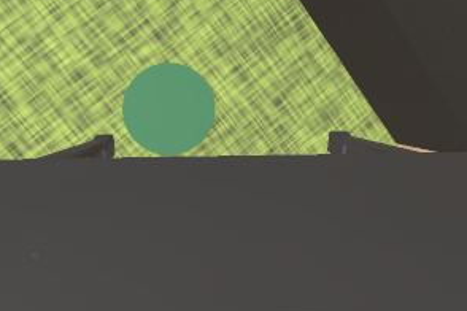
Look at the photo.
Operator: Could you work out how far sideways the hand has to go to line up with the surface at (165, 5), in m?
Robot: 0.045 metres left
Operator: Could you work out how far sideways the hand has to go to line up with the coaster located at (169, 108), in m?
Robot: 0.042 metres left
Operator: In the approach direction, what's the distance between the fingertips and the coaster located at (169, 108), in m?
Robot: 0.214 metres
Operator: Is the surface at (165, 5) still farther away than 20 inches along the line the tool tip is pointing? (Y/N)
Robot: N
